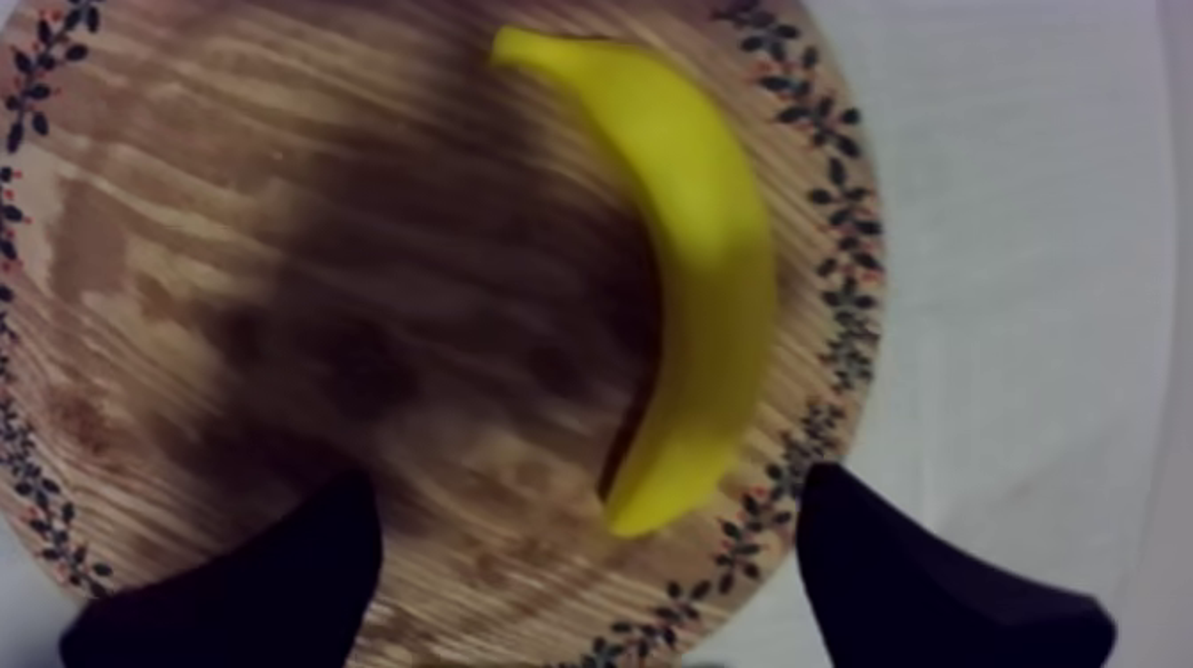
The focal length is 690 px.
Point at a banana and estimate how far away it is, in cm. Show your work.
Position in the image: (702, 267)
Opposite edges: (605, 40), (717, 486)
Apparent size = sqrt((717 - 605)**2 + (486 - 40)**2) = 460 px
Actual size ~ 12.5 cm
Depth = focal length * actual size / apparent size = 690 * 12.5 / 460 = 18.8 cm
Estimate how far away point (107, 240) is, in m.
0.155
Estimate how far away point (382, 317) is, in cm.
18.5
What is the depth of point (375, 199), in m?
0.176
